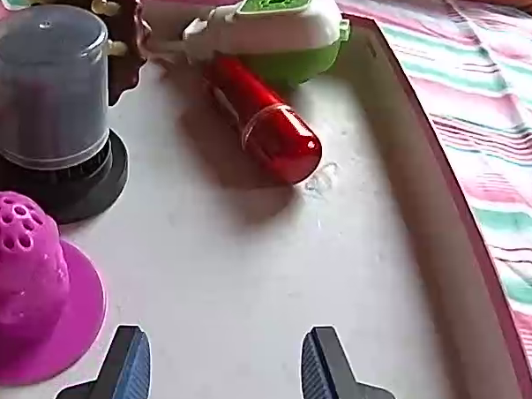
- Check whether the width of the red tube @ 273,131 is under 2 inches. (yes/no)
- yes
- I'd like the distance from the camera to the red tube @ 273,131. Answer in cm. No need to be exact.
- 22 centimeters
